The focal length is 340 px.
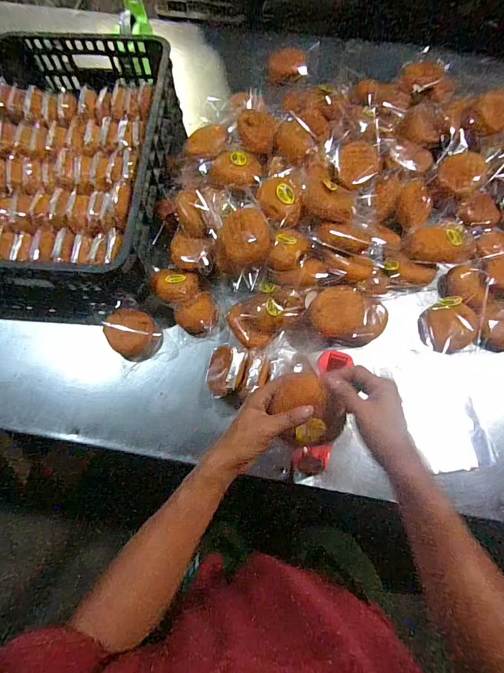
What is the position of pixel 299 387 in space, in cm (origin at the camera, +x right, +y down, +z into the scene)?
(5.8, 6.2, 41.4)

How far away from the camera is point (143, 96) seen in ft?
2.553

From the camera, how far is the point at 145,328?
687 millimetres

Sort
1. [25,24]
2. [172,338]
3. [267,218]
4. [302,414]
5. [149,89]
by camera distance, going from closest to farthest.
1. [302,414]
2. [267,218]
3. [172,338]
4. [149,89]
5. [25,24]

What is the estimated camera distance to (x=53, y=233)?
68.2 centimetres

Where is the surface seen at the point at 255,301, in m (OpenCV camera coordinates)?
(0.006, -0.067, 0.658)

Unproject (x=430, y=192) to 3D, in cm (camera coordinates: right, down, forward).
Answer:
(39.8, -32.1, 76.1)

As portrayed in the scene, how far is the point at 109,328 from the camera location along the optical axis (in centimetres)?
68.5

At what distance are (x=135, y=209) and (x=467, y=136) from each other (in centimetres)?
73.6

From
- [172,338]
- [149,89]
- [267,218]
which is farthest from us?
[149,89]

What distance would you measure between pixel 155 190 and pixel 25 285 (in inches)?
13.03

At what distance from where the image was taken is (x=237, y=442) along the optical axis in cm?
39.5

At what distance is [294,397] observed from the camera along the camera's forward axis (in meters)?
0.416

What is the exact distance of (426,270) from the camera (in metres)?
0.703

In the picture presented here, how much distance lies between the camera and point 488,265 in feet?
2.400

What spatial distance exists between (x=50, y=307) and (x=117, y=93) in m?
0.523

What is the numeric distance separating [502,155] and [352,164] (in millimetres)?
320

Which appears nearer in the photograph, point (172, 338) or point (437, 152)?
point (172, 338)

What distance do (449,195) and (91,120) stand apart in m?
0.824

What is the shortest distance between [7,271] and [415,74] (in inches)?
42.73

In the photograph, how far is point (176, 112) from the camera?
2.799 ft

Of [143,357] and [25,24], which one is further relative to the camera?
[25,24]
